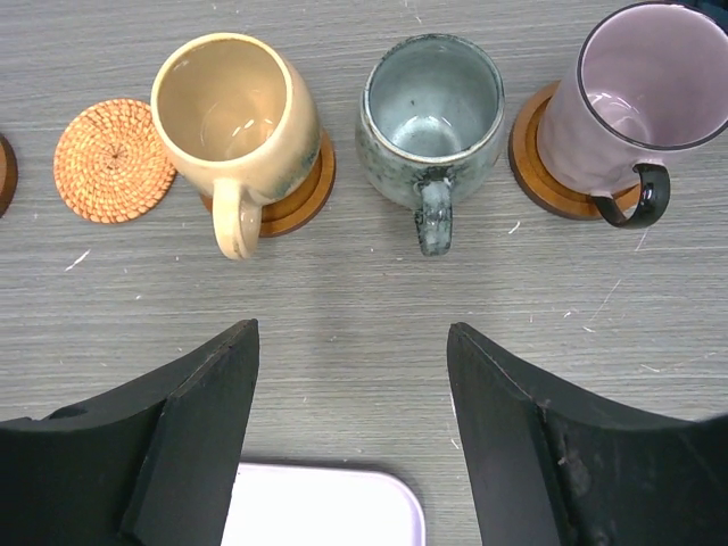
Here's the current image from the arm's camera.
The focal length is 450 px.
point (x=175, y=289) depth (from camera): 0.345 m
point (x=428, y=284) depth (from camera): 0.330 m
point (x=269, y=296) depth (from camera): 0.338 m
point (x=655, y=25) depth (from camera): 0.252 m
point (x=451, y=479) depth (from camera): 0.307 m
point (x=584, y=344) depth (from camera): 0.314 m
